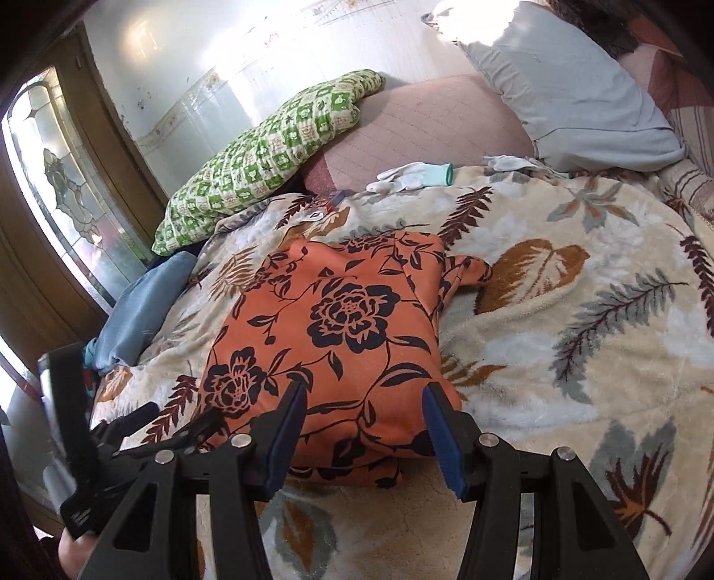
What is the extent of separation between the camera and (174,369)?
1.098 ft

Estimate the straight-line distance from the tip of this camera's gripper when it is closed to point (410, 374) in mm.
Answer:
48

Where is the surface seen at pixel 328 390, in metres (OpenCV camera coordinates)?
(-0.023, 0.052, 0.179)

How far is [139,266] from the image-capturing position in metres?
0.915

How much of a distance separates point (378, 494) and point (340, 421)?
6.6 cm

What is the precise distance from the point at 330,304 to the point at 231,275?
0.328 m

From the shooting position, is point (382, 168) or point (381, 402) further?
point (382, 168)

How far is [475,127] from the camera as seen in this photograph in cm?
41.2

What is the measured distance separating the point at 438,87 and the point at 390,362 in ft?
1.961

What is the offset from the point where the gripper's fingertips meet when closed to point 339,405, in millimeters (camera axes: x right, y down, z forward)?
(-15, 22, 40)

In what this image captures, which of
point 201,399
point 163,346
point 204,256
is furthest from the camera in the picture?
point 204,256

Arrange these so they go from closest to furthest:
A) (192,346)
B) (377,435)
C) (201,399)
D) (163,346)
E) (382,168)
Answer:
(377,435) → (201,399) → (192,346) → (163,346) → (382,168)

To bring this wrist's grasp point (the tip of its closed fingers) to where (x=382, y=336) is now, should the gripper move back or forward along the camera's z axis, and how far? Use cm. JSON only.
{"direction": "forward", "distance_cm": 6.5}

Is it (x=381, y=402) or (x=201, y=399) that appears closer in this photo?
(x=381, y=402)

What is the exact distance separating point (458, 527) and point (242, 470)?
0.485 ft

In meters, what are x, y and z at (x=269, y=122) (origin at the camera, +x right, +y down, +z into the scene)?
(-0.214, -0.445, 0.497)

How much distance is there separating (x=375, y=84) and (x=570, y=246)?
0.634 metres

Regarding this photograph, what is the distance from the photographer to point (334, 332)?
214 millimetres

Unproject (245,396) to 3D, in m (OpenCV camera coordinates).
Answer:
(-0.096, 0.068, 0.205)

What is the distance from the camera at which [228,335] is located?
25.8cm

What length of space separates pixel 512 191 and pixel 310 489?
46.7cm

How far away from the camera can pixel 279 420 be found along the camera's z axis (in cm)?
8.9

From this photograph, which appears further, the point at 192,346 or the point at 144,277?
the point at 144,277

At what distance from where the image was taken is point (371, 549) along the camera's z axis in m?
0.134

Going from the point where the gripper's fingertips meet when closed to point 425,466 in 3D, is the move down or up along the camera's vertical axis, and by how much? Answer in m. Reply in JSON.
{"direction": "down", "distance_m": 0.069}

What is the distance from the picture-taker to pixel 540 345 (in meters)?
0.197

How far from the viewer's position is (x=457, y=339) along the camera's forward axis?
0.223m
